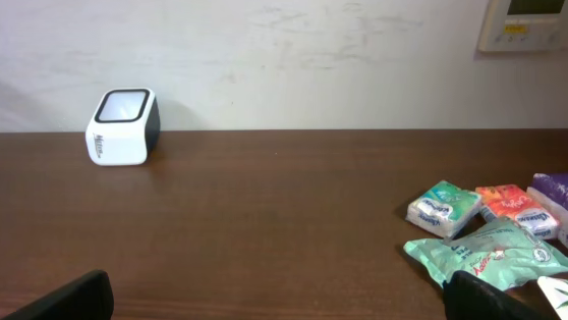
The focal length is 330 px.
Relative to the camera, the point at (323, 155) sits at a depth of 21.1 inches.
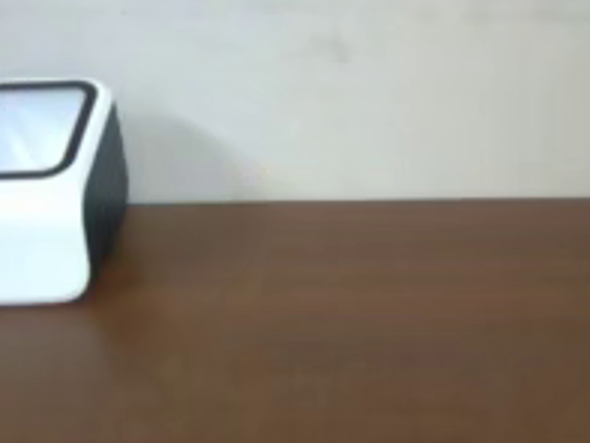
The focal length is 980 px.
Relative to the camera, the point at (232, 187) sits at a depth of 25.4 inches.
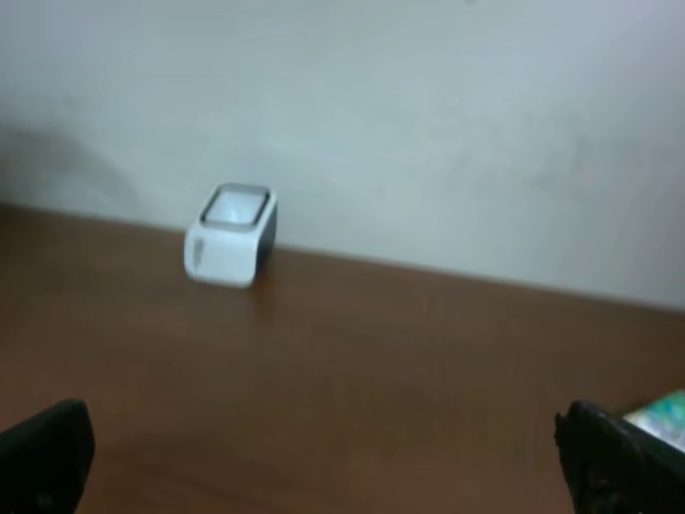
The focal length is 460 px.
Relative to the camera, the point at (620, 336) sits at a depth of 20.4 inches.
